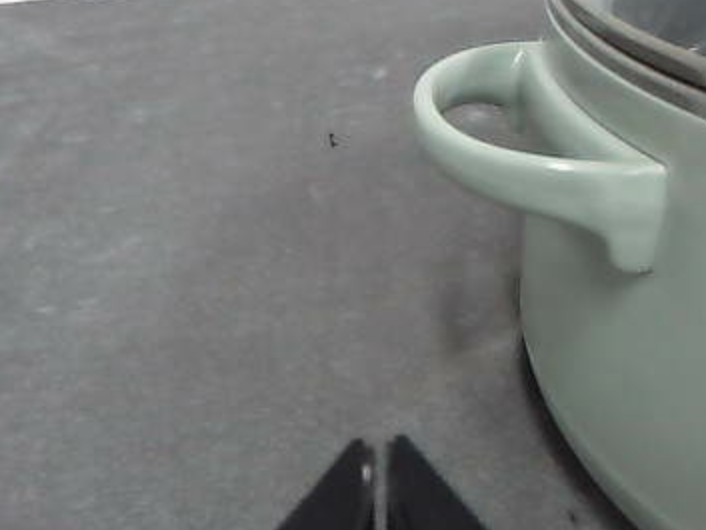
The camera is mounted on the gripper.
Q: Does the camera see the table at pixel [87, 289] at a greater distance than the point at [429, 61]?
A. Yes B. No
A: B
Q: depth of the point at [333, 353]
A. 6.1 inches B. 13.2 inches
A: B
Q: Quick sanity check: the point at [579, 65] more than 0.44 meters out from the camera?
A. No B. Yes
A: A
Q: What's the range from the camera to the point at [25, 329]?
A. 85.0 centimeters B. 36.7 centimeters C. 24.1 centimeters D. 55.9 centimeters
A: B
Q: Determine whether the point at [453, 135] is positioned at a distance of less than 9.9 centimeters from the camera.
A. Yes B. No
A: B
